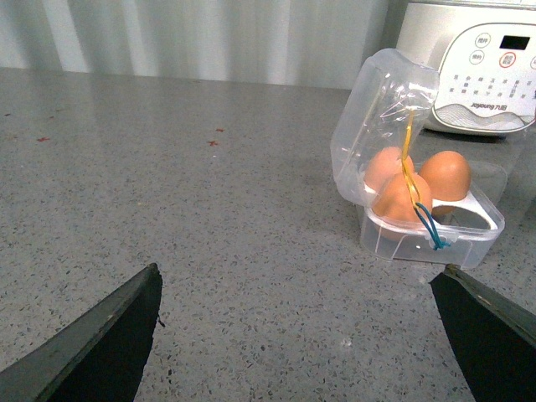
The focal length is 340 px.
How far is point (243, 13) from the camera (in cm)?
66.1
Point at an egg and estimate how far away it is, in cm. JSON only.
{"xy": [445, 172], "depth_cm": 27.5}
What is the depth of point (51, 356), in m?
0.064
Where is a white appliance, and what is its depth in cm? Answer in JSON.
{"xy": [479, 43], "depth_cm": 42.1}
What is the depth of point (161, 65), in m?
0.720
